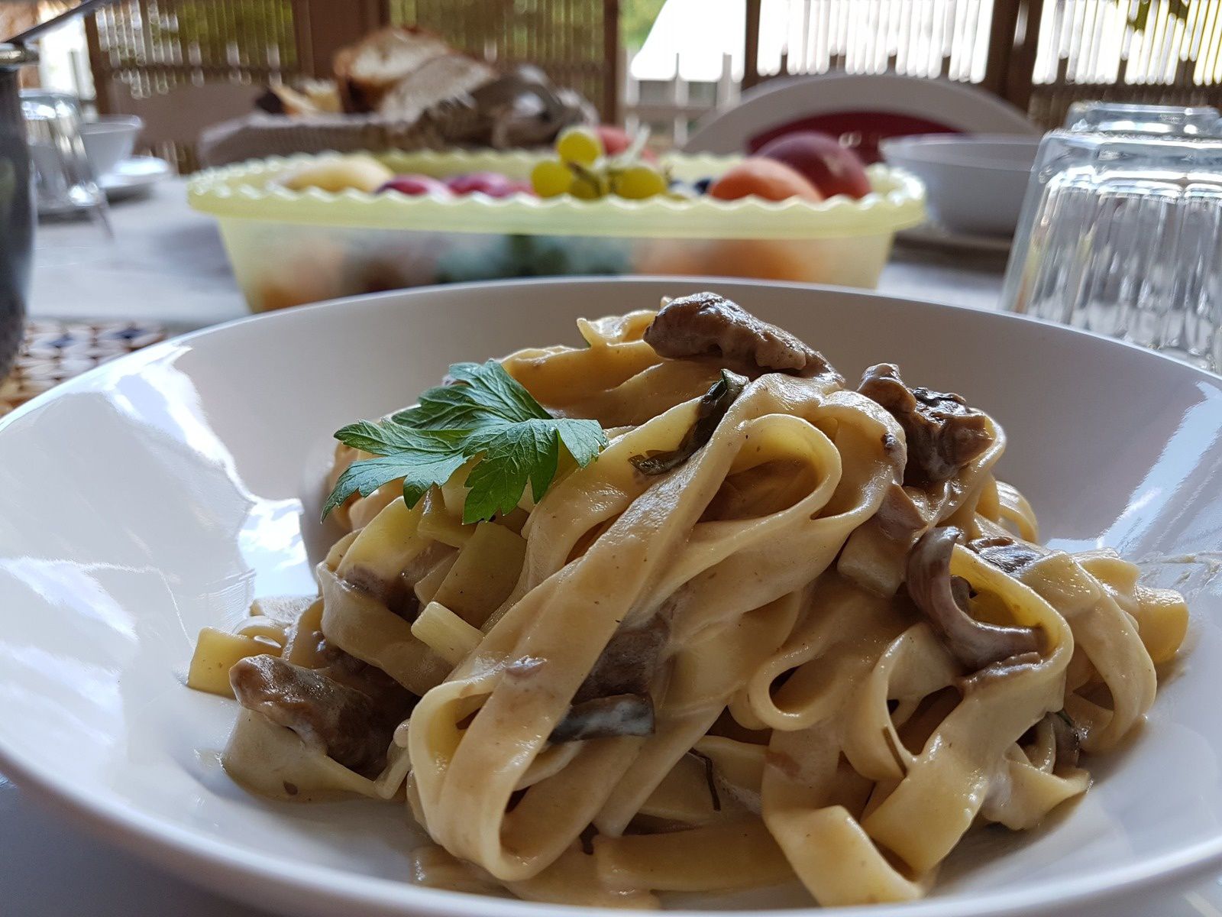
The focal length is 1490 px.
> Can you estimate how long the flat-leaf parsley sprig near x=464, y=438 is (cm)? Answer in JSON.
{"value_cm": 4.9}
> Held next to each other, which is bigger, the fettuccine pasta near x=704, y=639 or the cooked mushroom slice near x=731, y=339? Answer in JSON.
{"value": "fettuccine pasta"}
